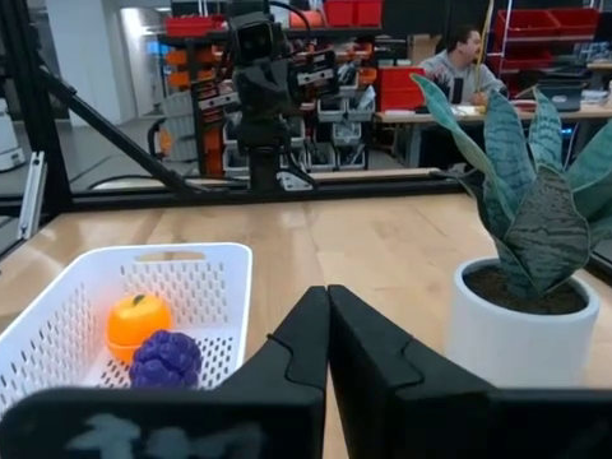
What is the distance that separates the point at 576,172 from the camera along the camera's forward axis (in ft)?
0.981

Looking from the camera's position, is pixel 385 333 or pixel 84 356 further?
pixel 84 356

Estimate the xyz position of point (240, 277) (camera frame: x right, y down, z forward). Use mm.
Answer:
(-56, 41, 349)

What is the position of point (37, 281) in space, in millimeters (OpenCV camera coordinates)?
(-312, 60, 459)

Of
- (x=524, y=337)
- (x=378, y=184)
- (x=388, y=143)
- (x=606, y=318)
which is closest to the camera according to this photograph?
(x=524, y=337)

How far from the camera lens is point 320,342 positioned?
72 millimetres

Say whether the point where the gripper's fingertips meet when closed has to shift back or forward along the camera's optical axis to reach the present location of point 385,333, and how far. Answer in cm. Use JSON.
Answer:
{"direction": "back", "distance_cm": 3.4}

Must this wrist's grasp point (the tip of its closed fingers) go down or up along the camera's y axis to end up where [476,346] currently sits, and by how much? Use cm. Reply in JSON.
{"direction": "down", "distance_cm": 6.6}

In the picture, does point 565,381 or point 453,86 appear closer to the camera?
point 565,381

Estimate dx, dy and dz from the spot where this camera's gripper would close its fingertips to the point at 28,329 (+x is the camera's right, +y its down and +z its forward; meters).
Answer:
(-0.185, 0.046, 0.146)

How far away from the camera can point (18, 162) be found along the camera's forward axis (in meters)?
3.542

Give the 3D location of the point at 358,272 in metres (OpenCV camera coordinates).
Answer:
(0.060, 0.049, 0.477)

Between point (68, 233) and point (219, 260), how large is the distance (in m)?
0.365

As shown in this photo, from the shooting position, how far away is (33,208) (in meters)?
0.597

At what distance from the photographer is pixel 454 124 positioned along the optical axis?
271 mm

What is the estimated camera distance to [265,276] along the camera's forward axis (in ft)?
1.539

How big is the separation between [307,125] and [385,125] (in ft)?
1.841

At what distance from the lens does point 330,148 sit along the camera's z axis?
2.190 metres

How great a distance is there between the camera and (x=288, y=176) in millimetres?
732

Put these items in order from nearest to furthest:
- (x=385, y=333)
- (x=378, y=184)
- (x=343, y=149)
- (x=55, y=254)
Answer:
(x=385, y=333) < (x=55, y=254) < (x=378, y=184) < (x=343, y=149)

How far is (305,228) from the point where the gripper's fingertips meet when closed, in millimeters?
490

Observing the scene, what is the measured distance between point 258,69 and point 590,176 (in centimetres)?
34.5

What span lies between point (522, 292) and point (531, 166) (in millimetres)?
105

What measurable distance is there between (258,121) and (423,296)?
39.3 cm

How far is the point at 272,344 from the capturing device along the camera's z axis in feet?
0.230

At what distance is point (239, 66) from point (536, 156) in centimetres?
33.6

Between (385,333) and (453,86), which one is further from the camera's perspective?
(453,86)
